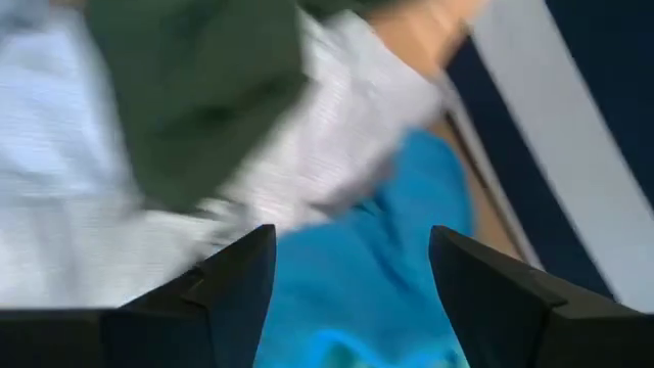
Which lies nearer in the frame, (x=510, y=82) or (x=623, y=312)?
(x=623, y=312)

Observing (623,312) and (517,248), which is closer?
(623,312)

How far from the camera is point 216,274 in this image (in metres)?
0.07

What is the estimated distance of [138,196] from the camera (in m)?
0.24

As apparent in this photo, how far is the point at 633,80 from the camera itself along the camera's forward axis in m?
0.17

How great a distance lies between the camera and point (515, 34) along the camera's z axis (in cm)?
22.3

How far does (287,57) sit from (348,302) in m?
0.20

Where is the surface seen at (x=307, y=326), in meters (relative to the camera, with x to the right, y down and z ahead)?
(-0.010, 0.079, 0.185)

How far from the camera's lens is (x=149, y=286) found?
0.706 ft

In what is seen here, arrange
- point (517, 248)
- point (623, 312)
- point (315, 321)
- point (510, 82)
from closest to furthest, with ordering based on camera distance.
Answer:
1. point (623, 312)
2. point (315, 321)
3. point (510, 82)
4. point (517, 248)

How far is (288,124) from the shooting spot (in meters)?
0.28

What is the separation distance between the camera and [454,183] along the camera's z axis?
10.81 inches

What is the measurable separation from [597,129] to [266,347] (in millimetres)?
231

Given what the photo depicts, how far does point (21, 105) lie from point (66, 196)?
6.1 centimetres

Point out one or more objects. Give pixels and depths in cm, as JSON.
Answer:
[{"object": "teal garment", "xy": [378, 276], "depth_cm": 21.3}]

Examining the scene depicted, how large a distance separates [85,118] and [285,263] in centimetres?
16.0

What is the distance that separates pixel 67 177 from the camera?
0.727ft

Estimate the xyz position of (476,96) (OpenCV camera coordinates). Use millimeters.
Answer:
(134, -78, 294)
